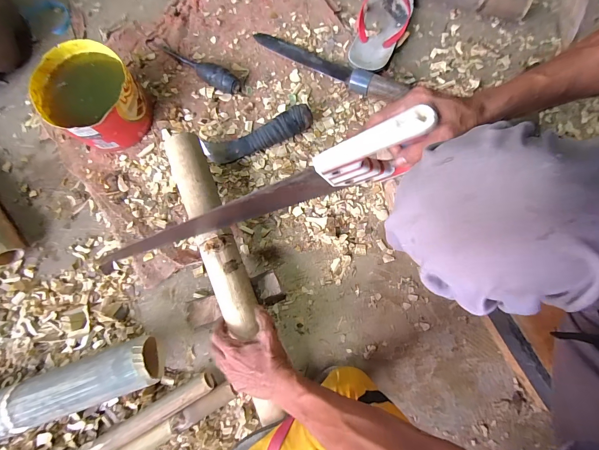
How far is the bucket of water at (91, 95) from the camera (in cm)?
53.5
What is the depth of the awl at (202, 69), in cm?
57.6
